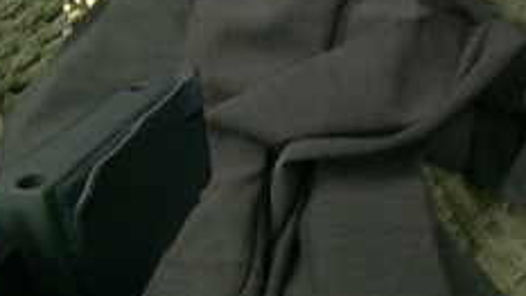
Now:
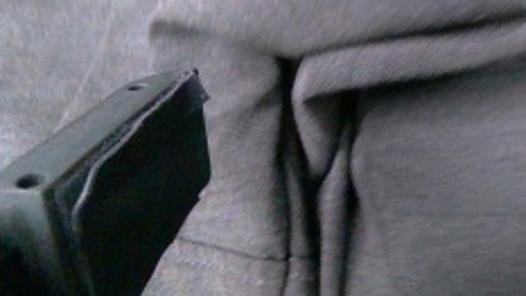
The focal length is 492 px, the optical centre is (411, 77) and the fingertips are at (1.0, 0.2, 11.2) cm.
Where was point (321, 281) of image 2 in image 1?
[267, 289]
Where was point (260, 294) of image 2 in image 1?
[227, 289]
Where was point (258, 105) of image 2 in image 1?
[249, 179]
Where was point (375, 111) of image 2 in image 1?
[320, 185]
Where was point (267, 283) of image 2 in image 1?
[233, 281]
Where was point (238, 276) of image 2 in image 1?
[213, 280]
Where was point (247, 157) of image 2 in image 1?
[236, 206]
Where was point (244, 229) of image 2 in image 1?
[224, 250]
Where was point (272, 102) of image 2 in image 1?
[257, 180]
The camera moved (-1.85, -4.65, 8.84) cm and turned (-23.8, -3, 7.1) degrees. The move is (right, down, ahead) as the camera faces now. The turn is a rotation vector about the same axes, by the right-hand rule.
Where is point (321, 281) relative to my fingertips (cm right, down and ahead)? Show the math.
Same point in image 1: (267, 289)
Lens distortion: small
Without the rotation = (267, 289) rotated by (23.8, 3, -7.1) degrees = (318, 85)
Disparity in y = 85 - 281 = -196 px
Pixels from centre = 85 - 77 = 8 px
Depth = (focal length * move down - pixels from centre * move ahead) / disparity = (492 * (-4.65) - 8 * 8.84) / (-196) = (-2287.8 - 70.72) / (-196) = -2358.52 / (-196) = 12.0 cm
Right of the camera = (x - centre x) * depth / focal length = (321 - 411) * 12.0 / 492 = -2.2 cm
Down from the camera = (y - centre y) * depth / focal length = (281 - 77) * 12.0 / 492 = 5.0 cm
Offset = (right, down, depth) - fingertips = (-2.2, 5.0, 12.0) - (1.0, 0.2, 11.2) = (-3.2, 4.8, 0.8) cm
Between the fingers? no
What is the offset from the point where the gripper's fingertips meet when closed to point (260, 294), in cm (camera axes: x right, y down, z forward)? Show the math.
Same point in image 1: (227, 289)
Lens distortion: small
Without the rotation = (227, 289) rotated by (23.8, 3, -7.1) degrees = (283, 89)
Disparity in y = 89 - 294 = -205 px
Pixels from centre = 89 - 77 = 12 px
Depth = (focal length * move down - pixels from centre * move ahead) / disparity = (492 * (-4.65) - 12 * 8.84) / (-205) = (-2287.8 - 106.08) / (-205) = -2393.88 / (-205) = 11.7 cm
Right of the camera = (x - centre x) * depth / focal length = (260 - 411) * 11.7 / 492 = -3.6 cm
Down from the camera = (y - centre y) * depth / focal length = (294 - 77) * 11.7 / 492 = 5.2 cm
Offset = (right, down, depth) - fingertips = (-3.6, 5.2, 11.7) - (1.0, 0.2, 11.2) = (-4.6, 5.0, 0.5) cm
Between the fingers? no
